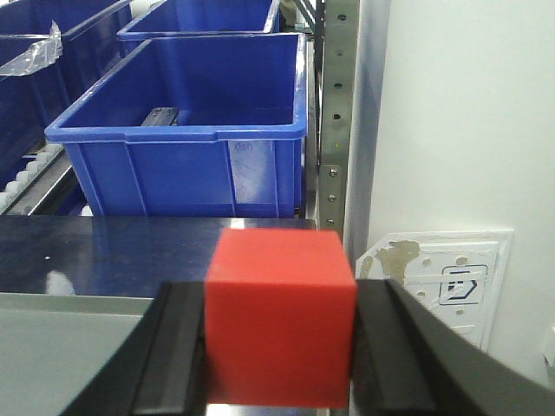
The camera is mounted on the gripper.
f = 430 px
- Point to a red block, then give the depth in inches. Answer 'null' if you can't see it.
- x=279, y=316, 4 inches
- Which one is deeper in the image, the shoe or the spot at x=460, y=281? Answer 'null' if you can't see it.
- null
